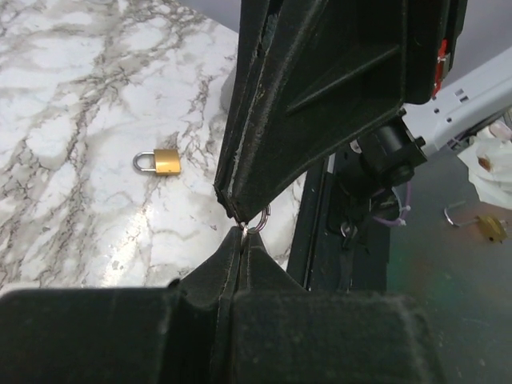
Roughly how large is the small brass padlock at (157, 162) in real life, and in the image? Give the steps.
Real size: about 5.8 cm
Endpoints: (133, 162), (179, 162)
Size in pixels = 179 - 133 = 46 px
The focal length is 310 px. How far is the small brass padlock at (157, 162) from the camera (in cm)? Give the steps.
Depth = focal length * real size / size in pixels = 310 * 5.8 / 46 = 39.1 cm
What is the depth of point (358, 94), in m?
0.123
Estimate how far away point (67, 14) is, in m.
0.479
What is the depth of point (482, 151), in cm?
70.9
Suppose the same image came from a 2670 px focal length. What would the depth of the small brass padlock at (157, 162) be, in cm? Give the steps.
Depth = focal length * real size / size in pixels = 2670 * 5.8 / 46 = 336.7 cm
